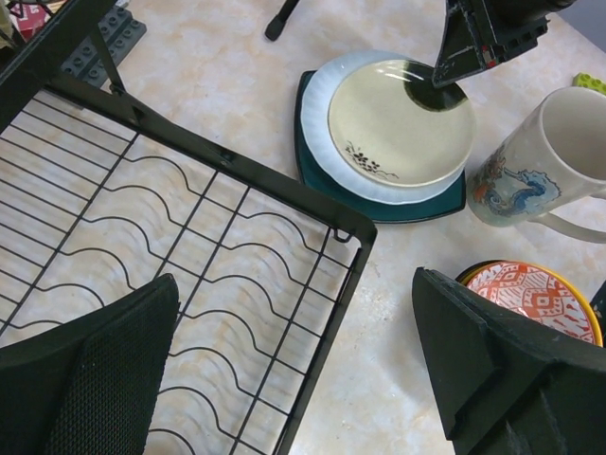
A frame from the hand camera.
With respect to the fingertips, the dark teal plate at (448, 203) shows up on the right side of the frame.
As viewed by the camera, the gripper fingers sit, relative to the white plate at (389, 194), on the left.
